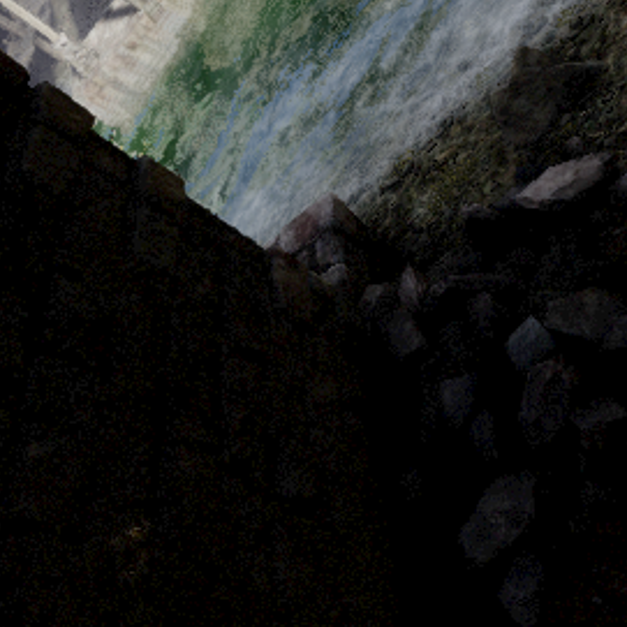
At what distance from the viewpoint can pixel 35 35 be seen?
3185 centimetres

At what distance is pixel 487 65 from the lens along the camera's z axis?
10.5 meters

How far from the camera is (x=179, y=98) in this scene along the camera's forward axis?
2273cm

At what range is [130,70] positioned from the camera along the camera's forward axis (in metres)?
24.8

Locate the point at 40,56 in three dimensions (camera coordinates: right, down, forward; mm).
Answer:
(-11801, -11094, 34653)

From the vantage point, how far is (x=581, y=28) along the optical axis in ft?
29.0

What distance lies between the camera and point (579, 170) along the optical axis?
6632 millimetres

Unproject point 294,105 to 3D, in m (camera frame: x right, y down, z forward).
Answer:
(-0.30, -4.35, 16.27)

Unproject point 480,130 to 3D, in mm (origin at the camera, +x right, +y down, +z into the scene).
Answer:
(2159, -2266, 9460)

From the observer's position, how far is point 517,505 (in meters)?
4.87

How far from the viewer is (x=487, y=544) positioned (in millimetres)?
4845

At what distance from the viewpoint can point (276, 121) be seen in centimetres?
1672
